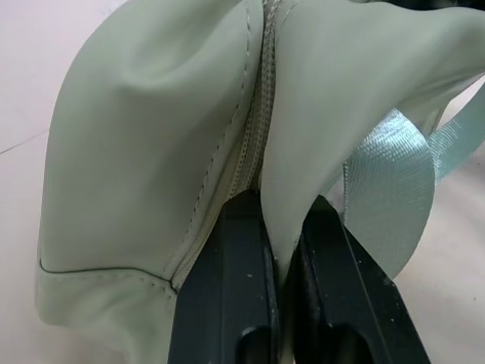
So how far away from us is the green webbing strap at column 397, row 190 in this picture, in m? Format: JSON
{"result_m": 0.110}
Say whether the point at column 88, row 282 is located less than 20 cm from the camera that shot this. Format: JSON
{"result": true}
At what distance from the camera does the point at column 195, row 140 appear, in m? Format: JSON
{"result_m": 0.093}
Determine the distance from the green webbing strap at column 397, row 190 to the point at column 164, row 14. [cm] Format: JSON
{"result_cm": 7.5}
